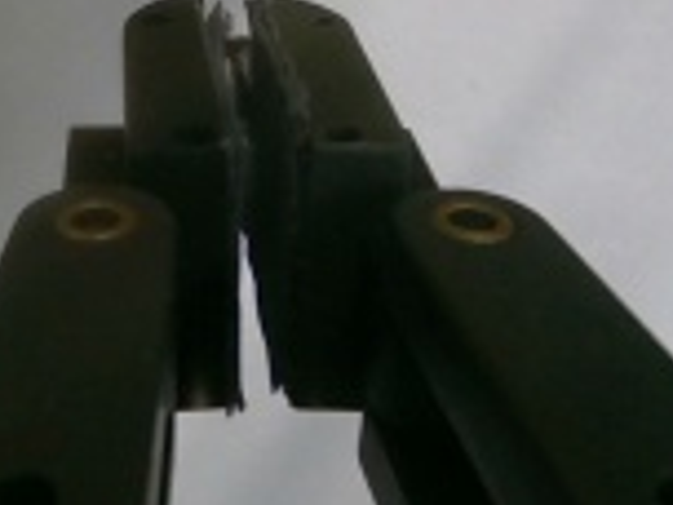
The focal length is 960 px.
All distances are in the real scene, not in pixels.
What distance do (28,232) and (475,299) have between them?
0.04m

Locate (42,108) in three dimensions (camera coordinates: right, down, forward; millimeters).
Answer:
(-63, -31, 198)

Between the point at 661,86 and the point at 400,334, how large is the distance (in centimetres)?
18.1

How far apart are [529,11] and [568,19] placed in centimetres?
1.0

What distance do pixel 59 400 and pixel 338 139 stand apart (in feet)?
0.13

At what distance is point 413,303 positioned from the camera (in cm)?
7.9

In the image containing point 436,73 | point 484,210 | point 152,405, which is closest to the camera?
point 152,405

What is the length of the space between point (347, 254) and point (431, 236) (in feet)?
0.04

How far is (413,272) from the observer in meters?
0.08

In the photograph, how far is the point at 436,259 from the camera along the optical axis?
79 mm

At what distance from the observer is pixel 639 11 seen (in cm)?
25.1

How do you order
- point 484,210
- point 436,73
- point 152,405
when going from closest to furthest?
point 152,405
point 484,210
point 436,73

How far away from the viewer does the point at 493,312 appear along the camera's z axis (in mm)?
73

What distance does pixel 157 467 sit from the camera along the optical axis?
0.06 meters

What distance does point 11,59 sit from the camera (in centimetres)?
20.0

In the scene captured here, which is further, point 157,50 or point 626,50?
point 626,50

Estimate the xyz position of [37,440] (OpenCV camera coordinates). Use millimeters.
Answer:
(-18, 11, 57)

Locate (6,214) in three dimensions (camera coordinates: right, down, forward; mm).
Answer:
(-67, -7, 189)

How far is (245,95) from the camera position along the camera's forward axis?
4.33 inches

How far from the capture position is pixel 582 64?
241 millimetres

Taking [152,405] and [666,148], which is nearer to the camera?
[152,405]

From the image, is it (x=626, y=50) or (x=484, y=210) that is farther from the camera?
(x=626, y=50)

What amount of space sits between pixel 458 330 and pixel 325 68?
39 mm
